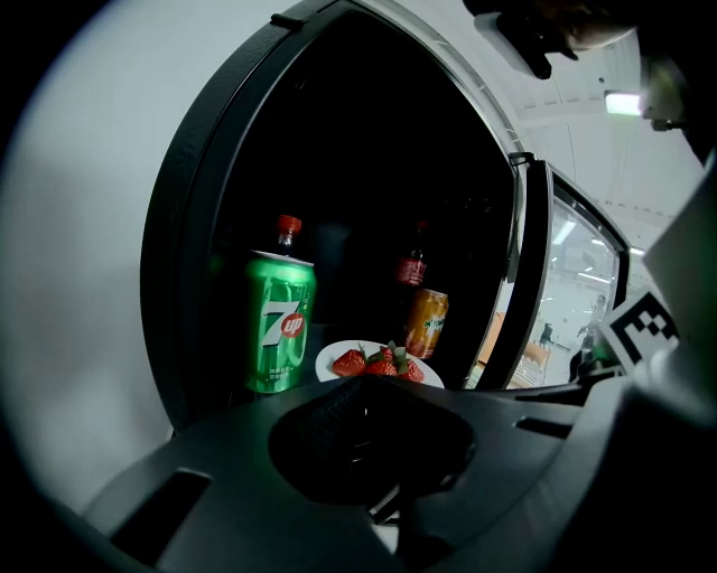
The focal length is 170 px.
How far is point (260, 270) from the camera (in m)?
0.098
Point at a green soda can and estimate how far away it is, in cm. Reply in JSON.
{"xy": [280, 325], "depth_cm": 10.8}
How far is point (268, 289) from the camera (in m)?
0.100
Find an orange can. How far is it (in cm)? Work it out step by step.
Location: (426, 322)
Edges: (408, 319), (442, 328)
Size in pixels = sqrt((442 - 408)^2 + (328 - 319)^2) = 35 px
Actual size: about 5.5 cm
Distance = focal length * actual size / size in pixels = 170 * 5.5 / 35 = 26.7 cm
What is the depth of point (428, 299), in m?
0.243
